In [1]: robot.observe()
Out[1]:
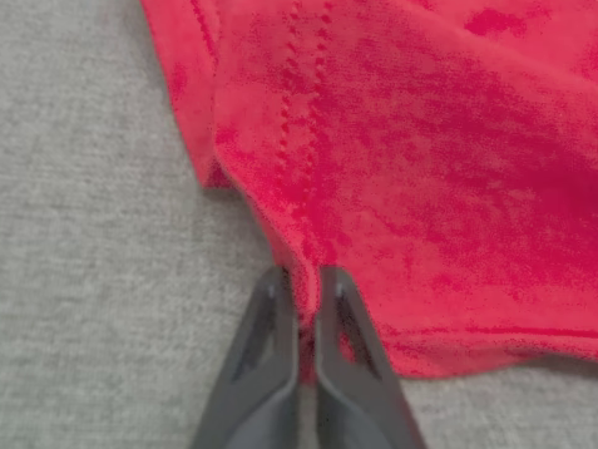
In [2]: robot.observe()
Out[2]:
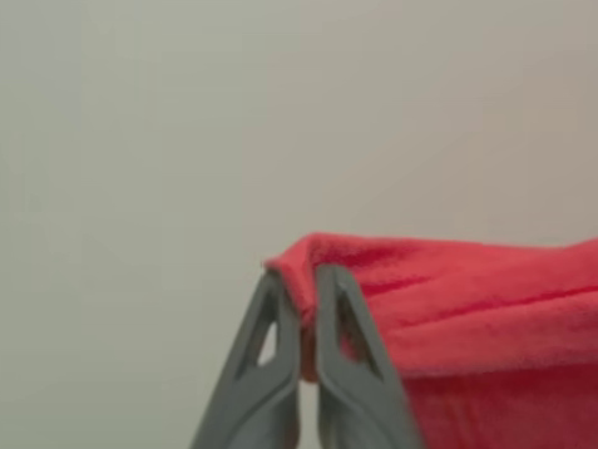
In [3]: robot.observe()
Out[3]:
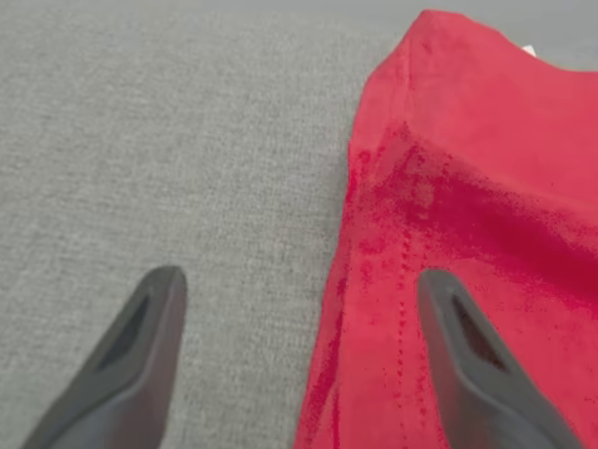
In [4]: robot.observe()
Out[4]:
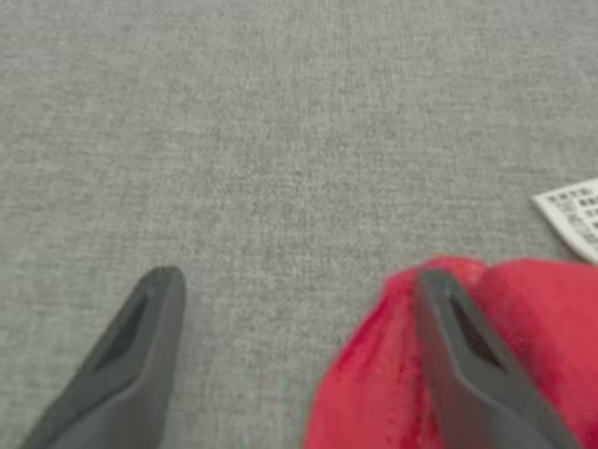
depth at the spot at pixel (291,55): 15.7 cm
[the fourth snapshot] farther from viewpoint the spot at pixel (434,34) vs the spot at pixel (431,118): the spot at pixel (434,34)
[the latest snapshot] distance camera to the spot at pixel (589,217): 11.8 cm
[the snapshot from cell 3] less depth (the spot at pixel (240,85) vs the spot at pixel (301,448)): the spot at pixel (301,448)
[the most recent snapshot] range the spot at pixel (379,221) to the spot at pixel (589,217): 4.1 cm
